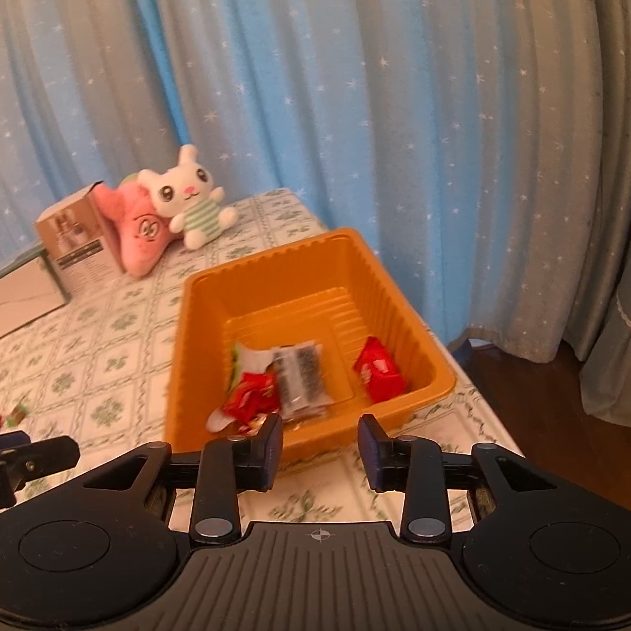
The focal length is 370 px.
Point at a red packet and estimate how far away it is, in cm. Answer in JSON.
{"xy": [384, 382], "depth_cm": 28.7}
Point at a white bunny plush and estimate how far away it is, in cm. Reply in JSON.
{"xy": [181, 193], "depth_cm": 57.8}
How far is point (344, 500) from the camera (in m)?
0.255
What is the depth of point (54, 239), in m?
0.558
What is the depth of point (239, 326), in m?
0.440
